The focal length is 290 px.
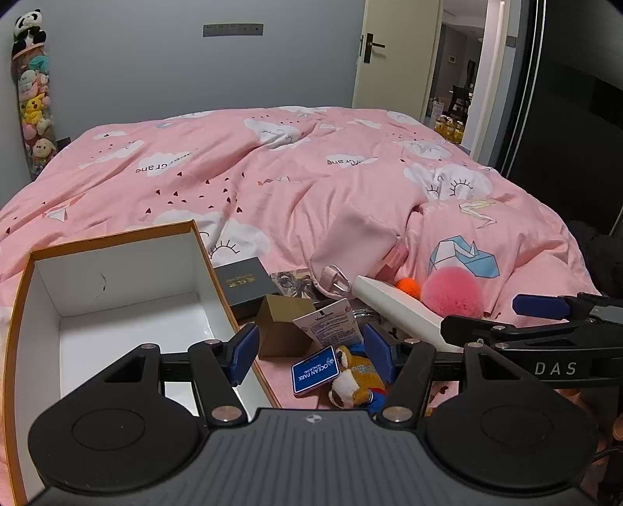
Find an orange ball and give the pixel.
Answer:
(409, 288)

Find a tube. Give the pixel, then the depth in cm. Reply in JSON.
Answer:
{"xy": [331, 327], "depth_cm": 30.0}

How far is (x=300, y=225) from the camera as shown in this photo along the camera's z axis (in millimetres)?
481

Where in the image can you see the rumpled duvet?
(312, 175)

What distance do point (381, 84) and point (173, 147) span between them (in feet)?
6.581

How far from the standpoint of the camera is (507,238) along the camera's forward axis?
1.084 feet

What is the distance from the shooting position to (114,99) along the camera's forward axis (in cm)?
144.2

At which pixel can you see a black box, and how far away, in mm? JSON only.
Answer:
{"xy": [245, 284], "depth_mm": 358}

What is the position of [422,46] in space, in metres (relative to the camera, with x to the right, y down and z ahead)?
(0.964, -1.870, 1.898)

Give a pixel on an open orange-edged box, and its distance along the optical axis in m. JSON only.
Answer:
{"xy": [117, 296], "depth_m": 0.315}

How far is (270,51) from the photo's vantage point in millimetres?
1696

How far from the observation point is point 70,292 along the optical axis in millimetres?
270

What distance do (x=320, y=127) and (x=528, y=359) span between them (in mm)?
1119

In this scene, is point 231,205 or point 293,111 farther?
point 293,111

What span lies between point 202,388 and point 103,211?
0.543 m

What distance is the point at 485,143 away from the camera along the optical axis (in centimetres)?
183.0

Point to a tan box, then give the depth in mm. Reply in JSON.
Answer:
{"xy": [280, 323], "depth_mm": 294}

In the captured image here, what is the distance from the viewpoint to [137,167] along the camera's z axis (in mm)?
628

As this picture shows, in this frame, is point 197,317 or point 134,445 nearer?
point 134,445

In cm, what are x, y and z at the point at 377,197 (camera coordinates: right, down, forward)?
(11.2, -10.9, 48.6)

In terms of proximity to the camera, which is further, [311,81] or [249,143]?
[311,81]

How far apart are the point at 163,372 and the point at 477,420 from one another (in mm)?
94

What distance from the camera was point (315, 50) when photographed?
177.8 cm
